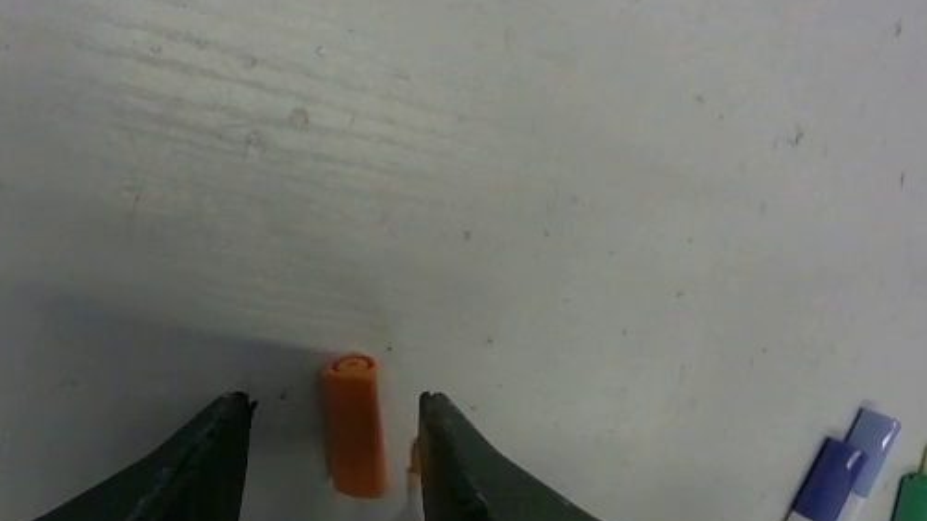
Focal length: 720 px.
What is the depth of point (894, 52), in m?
0.217
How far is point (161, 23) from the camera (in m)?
0.126
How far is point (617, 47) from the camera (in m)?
0.171
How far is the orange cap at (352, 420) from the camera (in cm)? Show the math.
Physical size ≈ 3.2 cm
Edge pixels: (349, 355), (357, 495)
Size in pixels = √((357 − 349)² + (495 − 355)²) = 140 px
Distance from the camera = focal length × physical size / size in pixels = 720 × 3.2 / 140 = 16.5 cm
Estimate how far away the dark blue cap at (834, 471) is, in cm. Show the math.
Physical size ≈ 2.9 cm
Edge pixels: (811, 518), (848, 444)
Size in pixels = √((848 − 811)² + (518 − 444)²) = 83 px
Distance from the camera = focal length × physical size / size in pixels = 720 × 2.9 / 83 = 25.2 cm
